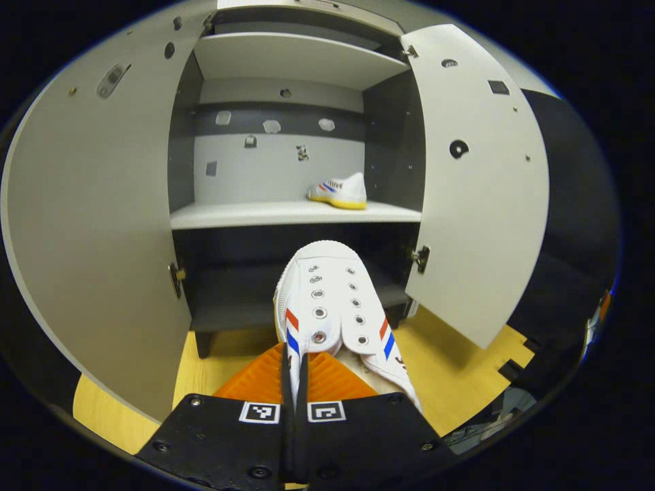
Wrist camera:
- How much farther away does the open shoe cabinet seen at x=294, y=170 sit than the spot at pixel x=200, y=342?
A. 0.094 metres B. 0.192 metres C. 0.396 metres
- B. 0.192 metres
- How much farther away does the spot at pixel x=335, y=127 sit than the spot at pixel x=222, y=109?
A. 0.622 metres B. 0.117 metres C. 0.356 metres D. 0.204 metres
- B. 0.117 metres
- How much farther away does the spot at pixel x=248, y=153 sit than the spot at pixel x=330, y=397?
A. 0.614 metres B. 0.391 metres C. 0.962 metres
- B. 0.391 metres
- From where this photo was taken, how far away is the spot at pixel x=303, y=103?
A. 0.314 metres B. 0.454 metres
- B. 0.454 metres
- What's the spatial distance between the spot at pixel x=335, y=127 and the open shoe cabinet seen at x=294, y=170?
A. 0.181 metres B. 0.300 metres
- A. 0.181 metres
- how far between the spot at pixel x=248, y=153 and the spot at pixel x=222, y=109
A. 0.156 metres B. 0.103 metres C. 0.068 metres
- A. 0.156 metres
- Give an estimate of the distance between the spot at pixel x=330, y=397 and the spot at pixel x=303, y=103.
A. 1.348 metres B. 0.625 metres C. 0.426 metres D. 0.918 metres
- B. 0.625 metres
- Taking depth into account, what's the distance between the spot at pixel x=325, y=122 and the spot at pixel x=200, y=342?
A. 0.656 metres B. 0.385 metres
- A. 0.656 metres
